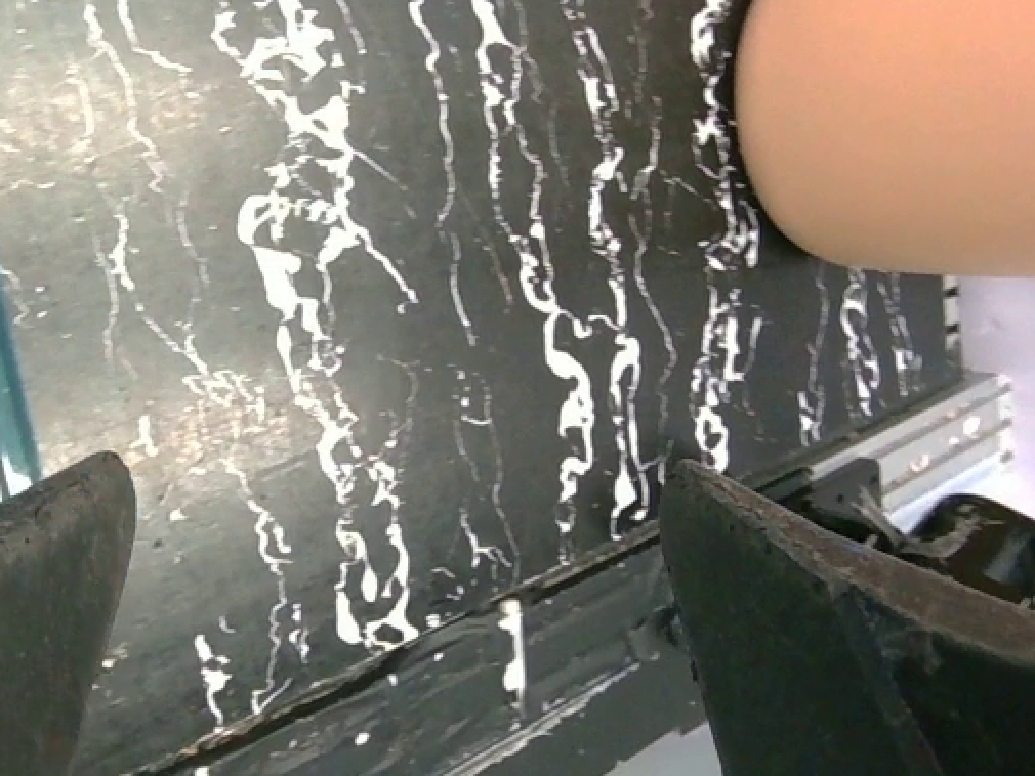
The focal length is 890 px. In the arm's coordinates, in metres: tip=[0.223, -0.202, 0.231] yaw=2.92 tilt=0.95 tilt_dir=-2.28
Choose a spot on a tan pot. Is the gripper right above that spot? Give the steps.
Tan pot: at (1019, 39)
Spot straight below the gripper: (78, 373)
Offset right in the picture: about 0.345 m
Offset up in the picture: about 0.140 m
Picture right, in the arm's axes = (cos(yaw), sin(yaw)) = (cos(2.92), sin(2.92)) = (-0.976, 0.220)
Picture up, in the arm's axes = (-sin(yaw), cos(yaw)) = (-0.220, -0.976)
Move = offset right * picture right + offset up * picture up = 0.345 * (-0.976, 0.220) + 0.140 * (-0.220, -0.976) = (-0.368, -0.061) m
New position = tip + move = (0.223, -0.202) + (-0.368, -0.061) = (-0.145, -0.263) m
Length of the move = sqrt((-0.368)^2 + (-0.061)^2) = 0.373 m
Lined up (within 0.02 m)? 0.373 >= 0.02, so no
